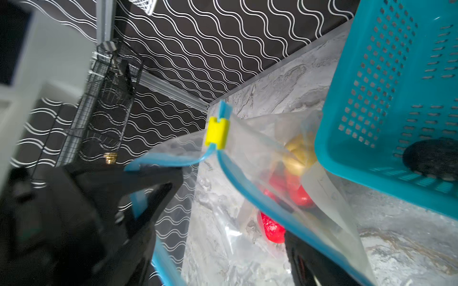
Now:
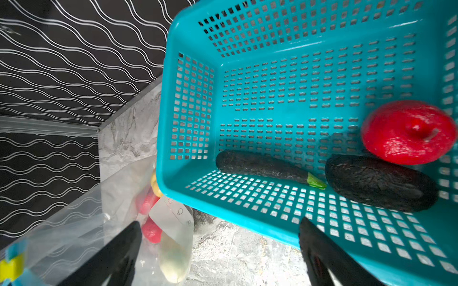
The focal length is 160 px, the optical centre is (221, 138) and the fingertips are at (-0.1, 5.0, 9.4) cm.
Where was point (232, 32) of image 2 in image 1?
out of view
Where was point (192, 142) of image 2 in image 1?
[361, 121]
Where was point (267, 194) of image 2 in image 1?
out of view
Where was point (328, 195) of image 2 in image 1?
out of view
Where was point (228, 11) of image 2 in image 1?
out of view
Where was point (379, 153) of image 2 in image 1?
out of view
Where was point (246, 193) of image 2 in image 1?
out of view
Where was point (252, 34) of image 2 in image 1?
out of view
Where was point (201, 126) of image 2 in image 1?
[378, 104]
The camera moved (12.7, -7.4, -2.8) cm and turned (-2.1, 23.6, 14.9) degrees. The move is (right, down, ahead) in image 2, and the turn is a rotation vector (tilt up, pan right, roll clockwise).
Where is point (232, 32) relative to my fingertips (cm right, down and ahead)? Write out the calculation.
Same point in image 1: out of view, so can't triangulate
Estimated depth ≈ 24.7 cm
Right of the camera ≈ 1.7 cm
Down from the camera ≈ -15.4 cm
From the fingertips = (right, down, depth) − fingertips = (1.7, -15.4, 24.7) − (-0.1, 5.0, 9.4) = (1.8, -20.4, 15.3) cm
Between the fingers? no
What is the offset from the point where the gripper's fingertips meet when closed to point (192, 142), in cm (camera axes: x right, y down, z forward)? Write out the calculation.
Same point in image 1: (361, 121)
Lens distortion: small
With the camera's turn undone = (361, 121) rotated by (2.1, -23.6, -14.9) degrees = (265, 98)
Shift in x = 265 − 192 = 73 px
Pixels from centre = 265 − 221 = 44 px
Depth = (focal length × move right − pixels from centre × move ahead) ÷ shift = (160 × 12.7 − 44 × (-2.8)) ÷ 73 = (2032 − (-123.2)) ÷ 73 = 2155.2 ÷ 73 = 29.5 cm
Right of the camera = (x − centre x) × depth ÷ focal length = (192 − 221) × 29.5 ÷ 160 = -5.3 cm
Down from the camera = (y − centre y) × depth ÷ focal length = (142 − 138) × 29.5 ÷ 160 = 0.7 cm
From the fingertips = (right, down, depth) − fingertips = (-5.3, 0.7, 29.5) − (-0.1, 5.0, 9.4) = (-5.2, -4.3, 20.1) cm
Between the fingers? no
